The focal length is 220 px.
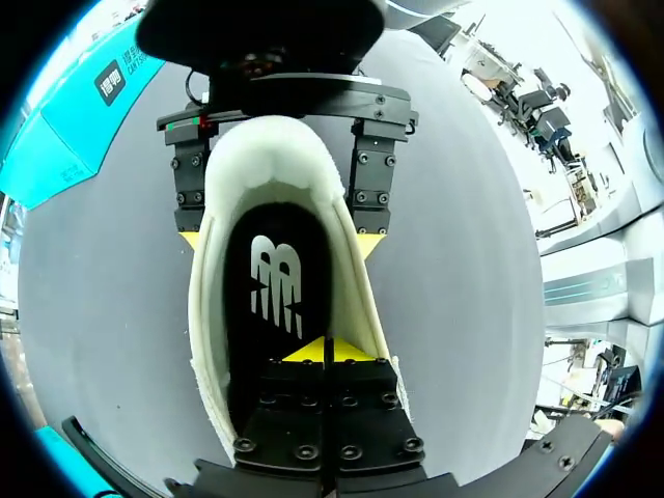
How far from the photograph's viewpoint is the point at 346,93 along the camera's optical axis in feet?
0.243

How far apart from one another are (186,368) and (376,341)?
14.9 cm

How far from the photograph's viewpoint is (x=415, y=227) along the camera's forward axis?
0.643ft

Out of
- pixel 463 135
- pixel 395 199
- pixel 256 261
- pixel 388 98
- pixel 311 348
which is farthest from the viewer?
pixel 463 135

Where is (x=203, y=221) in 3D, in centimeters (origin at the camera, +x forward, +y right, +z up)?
(7.8, -5.1, 1.3)

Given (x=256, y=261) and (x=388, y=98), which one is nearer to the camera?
(x=388, y=98)

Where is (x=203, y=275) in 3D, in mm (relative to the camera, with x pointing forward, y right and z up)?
(79, -52, -9)

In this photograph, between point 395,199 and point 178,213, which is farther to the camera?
point 395,199

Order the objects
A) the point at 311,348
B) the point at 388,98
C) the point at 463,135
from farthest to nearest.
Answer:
the point at 463,135, the point at 311,348, the point at 388,98

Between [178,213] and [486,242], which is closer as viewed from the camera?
[178,213]

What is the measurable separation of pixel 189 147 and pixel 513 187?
0.435 m

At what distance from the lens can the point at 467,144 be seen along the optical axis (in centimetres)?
25.7

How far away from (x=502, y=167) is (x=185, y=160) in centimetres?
43.4

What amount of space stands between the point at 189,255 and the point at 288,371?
132 mm

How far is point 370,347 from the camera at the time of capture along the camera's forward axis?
0.090 metres

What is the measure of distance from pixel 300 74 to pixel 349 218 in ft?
0.221

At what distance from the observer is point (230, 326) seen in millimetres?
113

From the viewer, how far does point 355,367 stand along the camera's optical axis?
0.074 meters

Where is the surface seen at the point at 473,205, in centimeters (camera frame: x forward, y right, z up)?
(22.5, 17.7, 6.0)

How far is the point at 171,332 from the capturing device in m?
0.132

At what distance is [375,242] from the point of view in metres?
0.117

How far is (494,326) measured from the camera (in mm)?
196

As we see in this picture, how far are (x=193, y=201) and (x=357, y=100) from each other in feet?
0.318
